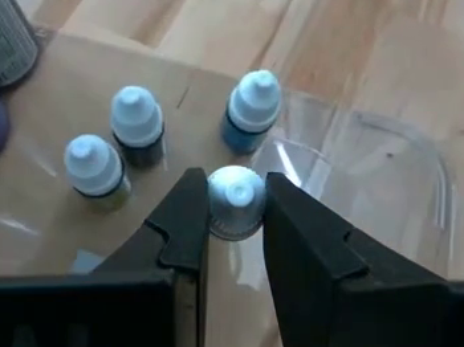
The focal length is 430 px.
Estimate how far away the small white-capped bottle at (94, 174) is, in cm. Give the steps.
Actual size ≈ 1.8 cm
Endpoints: (78, 192), (117, 152)
Size in the image = √((117 - 78)² + (192 - 152)²) = 56 px
Depth = focal length · actual size / size in the image = 430 · 1.8 / 56 = 13.8 cm
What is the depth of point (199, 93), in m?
0.19
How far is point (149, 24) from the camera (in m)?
0.20
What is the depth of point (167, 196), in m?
0.09
